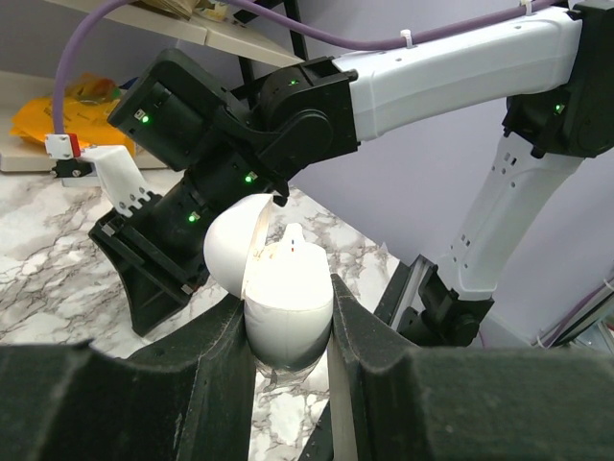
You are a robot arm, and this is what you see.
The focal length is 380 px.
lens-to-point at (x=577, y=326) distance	69.7 cm
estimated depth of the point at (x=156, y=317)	9.7 cm
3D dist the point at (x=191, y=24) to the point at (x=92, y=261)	33.9 cm
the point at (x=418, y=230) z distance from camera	80.3 cm
